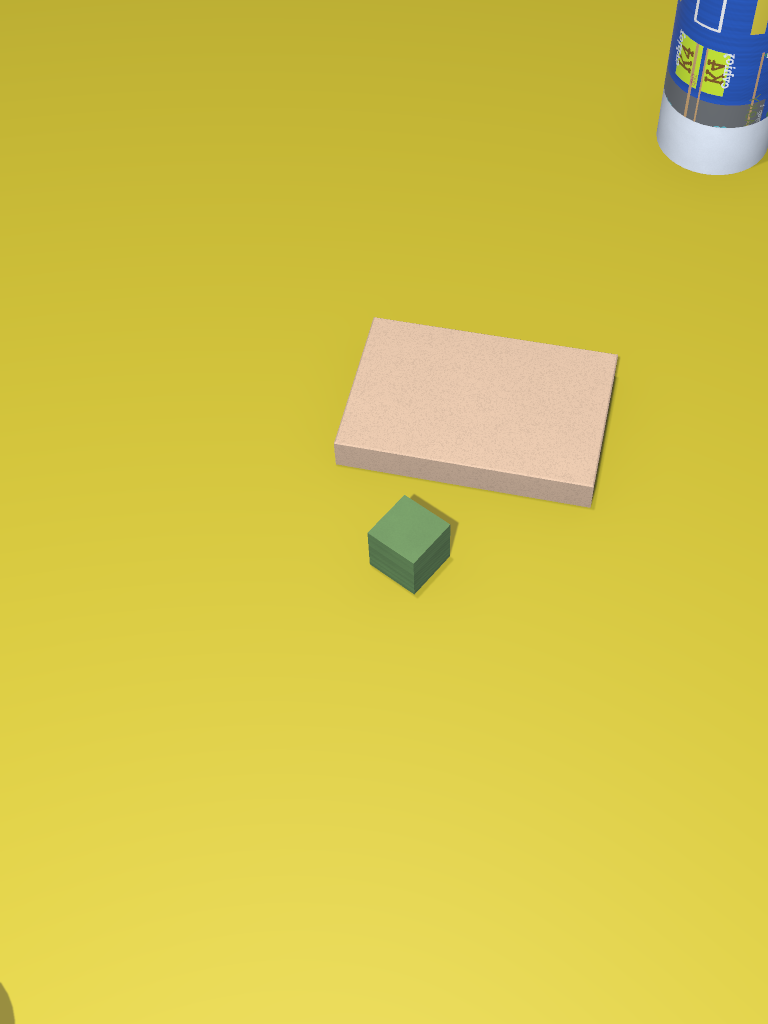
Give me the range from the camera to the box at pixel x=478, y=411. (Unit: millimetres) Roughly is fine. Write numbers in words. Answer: eight hundred ten millimetres
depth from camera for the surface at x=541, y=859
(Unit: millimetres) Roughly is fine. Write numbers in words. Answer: six hundred eighty millimetres
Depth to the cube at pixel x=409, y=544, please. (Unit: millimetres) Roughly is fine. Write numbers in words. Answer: seven hundred forty-eight millimetres
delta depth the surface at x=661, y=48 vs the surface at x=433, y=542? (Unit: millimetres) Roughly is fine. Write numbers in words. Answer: two hundred seventy-two millimetres
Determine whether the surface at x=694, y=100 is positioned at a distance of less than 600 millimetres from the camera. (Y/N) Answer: N
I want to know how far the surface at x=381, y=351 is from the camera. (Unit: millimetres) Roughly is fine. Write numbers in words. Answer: eight hundred thirty-seven millimetres
